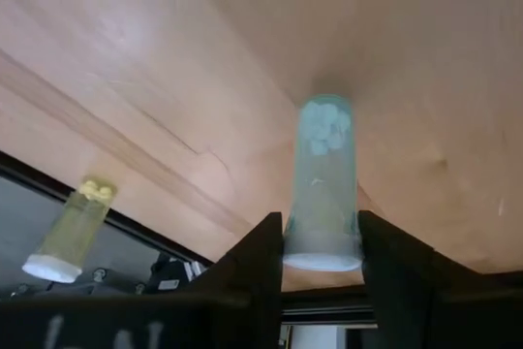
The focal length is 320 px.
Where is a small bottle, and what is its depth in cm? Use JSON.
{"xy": [54, 263], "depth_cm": 17.4}
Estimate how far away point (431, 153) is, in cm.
15.5
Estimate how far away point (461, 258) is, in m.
0.244
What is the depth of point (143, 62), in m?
0.132
